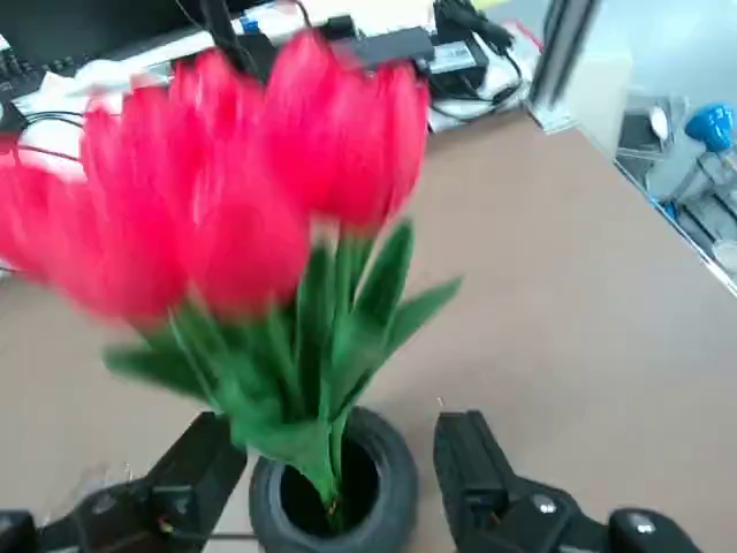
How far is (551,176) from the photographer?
23.35 inches

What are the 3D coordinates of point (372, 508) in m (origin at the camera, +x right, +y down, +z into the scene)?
(0.000, 0.117, 0.229)

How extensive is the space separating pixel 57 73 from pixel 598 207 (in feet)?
2.70

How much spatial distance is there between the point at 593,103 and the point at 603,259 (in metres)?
0.82

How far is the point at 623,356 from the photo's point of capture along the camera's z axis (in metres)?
0.46

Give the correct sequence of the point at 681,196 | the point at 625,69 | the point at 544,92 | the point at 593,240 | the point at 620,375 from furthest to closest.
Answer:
the point at 681,196, the point at 625,69, the point at 544,92, the point at 593,240, the point at 620,375

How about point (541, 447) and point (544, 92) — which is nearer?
point (541, 447)

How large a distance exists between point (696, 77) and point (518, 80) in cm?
94.7

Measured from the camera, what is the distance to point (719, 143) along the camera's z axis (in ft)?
3.60

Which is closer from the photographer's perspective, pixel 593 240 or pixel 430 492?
pixel 430 492

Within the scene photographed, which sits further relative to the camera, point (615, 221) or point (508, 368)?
point (615, 221)

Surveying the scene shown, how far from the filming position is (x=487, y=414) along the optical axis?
44.1 centimetres

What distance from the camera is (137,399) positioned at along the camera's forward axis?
1.524 ft

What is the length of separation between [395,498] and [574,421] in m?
0.28

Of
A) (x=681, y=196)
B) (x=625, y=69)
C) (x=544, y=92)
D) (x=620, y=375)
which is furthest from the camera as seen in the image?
(x=681, y=196)

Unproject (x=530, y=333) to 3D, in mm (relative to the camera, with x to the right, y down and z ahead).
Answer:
(171, 57, 482)

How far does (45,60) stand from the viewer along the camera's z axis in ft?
2.25

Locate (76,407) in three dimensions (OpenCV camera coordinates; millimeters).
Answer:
(-309, 132, 462)

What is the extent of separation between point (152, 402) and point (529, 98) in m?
0.64

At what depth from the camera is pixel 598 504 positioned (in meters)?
0.40

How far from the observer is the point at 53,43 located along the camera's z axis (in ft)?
2.21

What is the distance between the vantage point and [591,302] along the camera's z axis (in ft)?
1.63

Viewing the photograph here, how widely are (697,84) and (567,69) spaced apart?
3.207ft
